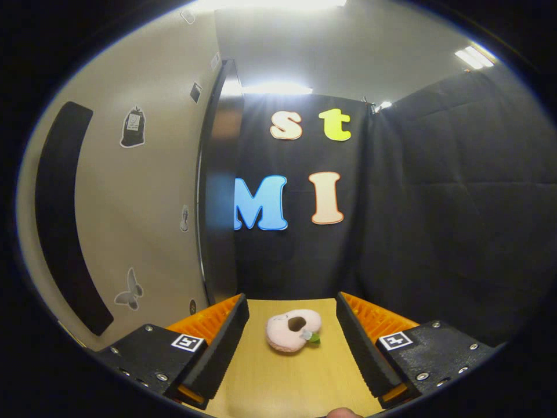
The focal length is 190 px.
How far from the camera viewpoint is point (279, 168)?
93.8 cm

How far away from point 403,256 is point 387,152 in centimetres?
60.3

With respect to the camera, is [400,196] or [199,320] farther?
[400,196]

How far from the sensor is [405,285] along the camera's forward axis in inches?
24.39

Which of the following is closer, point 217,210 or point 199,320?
point 199,320

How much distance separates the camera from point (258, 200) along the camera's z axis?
0.901 metres

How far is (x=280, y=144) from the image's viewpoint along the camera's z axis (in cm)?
95.5

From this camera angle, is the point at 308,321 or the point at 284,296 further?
the point at 284,296

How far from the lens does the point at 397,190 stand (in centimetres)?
75.4

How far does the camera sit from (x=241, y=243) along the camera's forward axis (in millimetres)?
874

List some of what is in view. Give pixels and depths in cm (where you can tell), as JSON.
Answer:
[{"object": "pink plush toy", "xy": [293, 331], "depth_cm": 43.1}, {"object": "wooden table", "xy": [290, 384]}]

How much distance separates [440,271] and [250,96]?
56.98 inches

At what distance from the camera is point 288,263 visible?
882 millimetres

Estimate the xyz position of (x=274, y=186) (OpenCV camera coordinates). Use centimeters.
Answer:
(-2.2, -12.6, 91.6)

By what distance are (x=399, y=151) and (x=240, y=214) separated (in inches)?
34.42

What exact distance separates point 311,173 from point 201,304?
0.829m

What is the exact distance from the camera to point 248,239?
2.892 feet

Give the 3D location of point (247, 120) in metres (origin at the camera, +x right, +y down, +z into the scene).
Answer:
(-0.186, -0.576, 0.952)
